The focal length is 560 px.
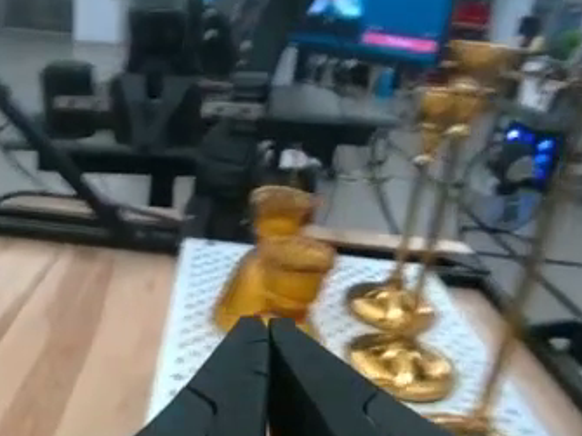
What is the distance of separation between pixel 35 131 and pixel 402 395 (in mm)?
588

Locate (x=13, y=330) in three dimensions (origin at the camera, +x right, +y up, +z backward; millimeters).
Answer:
(-285, -116, -540)

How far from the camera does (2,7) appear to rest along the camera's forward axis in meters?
4.11

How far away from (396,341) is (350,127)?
0.86 m

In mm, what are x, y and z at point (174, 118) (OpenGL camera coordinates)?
(-90, 76, -430)

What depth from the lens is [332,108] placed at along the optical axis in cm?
126.2

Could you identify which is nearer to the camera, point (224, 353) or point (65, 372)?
point (224, 353)

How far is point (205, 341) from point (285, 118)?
0.82 metres

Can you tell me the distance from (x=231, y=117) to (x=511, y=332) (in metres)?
0.30

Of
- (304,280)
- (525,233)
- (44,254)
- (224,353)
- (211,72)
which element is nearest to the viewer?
(224,353)

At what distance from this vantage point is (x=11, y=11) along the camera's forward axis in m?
4.14

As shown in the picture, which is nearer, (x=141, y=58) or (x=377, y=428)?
(x=377, y=428)

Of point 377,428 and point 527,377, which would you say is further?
point 527,377

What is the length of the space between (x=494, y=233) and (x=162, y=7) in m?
3.56

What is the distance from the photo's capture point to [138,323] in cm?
59.3

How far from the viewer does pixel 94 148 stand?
1.00 meters

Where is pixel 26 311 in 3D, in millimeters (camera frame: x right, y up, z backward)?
(-287, -102, -575)

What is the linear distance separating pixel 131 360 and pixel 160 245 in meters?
0.26

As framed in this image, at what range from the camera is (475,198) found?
3.82 meters

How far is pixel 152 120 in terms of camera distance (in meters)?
0.41

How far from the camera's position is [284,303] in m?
0.28

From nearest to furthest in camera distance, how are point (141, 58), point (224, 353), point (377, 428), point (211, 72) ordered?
1. point (377, 428)
2. point (224, 353)
3. point (141, 58)
4. point (211, 72)

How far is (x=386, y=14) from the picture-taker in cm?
106.4
